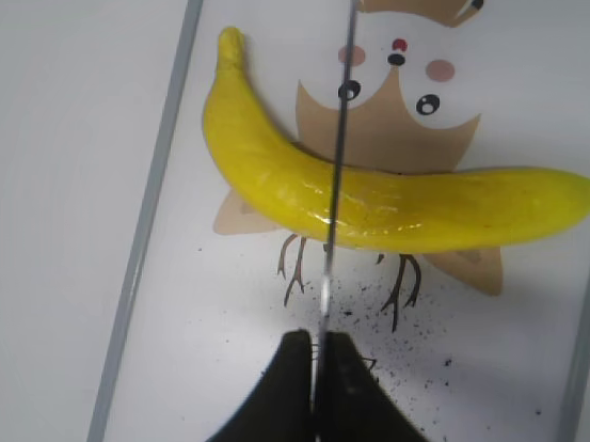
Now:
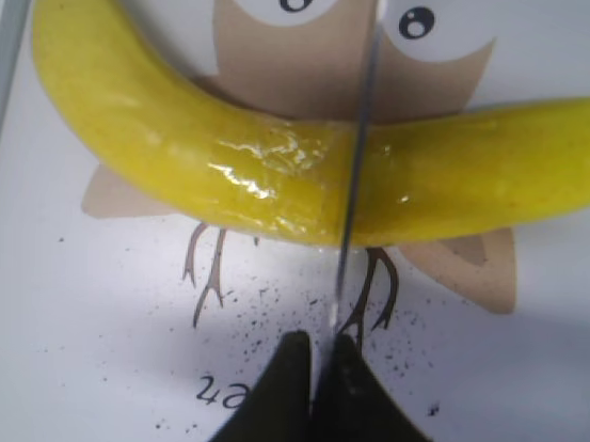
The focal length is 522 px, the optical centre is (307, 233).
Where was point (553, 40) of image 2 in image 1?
[520, 111]
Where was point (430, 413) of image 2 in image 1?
[445, 364]
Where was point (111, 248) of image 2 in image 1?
[231, 254]
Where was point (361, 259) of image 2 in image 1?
[395, 261]
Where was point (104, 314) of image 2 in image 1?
[226, 297]
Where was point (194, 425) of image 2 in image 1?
hidden
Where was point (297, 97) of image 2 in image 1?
[350, 154]
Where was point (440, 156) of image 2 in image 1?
[439, 190]
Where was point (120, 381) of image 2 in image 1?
[236, 342]
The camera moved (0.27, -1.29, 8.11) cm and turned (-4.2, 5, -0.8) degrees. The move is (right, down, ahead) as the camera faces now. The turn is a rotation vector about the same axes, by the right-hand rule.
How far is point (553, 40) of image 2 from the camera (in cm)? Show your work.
Same point in image 1: (520, 111)
Lens distortion: small
Corrected for the turn = (520, 111) rotated by (4.2, -5, 0.8) degrees = (474, 77)
Disparity in x = 474 - 553 = -79 px
Pixels from centre = 474 - 307 = 167 px
Depth = (focal length · move right - pixels from centre · move ahead) / disparity = (522 · 0.27 - 167 · 8.11) / (-79) = (140.94 - 1354.37) / (-79) = -1213.43 / (-79) = 15.4 cm
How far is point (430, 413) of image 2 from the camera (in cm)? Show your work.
Same point in image 1: (445, 364)
Lens distortion: small
Corrected for the turn = (445, 364) rotated by (4.2, -5, 0.8) degrees = (394, 323)
Disparity in y = 323 - 413 = -90 px
Pixels from centre = 323 - 233 = 90 px
Depth = (focal length · move down - pixels from centre · move ahead) / disparity = (522 · (-1.29) - 90 · 8.11) / (-90) = (-673.38 - 729.9) / (-90) = -1403.28 / (-90) = 15.6 cm
